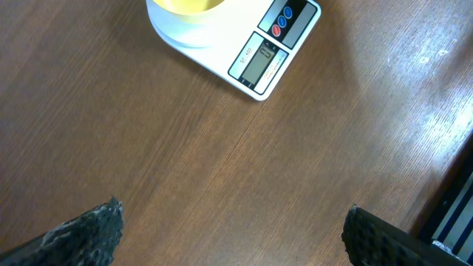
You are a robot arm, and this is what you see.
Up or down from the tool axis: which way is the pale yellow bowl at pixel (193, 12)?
Up.
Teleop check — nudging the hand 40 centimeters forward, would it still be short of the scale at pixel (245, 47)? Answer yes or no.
no
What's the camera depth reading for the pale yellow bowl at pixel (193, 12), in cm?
Around 26.2 centimeters.
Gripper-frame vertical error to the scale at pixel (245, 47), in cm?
Up 3.5 centimeters.
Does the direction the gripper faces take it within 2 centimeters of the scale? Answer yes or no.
no
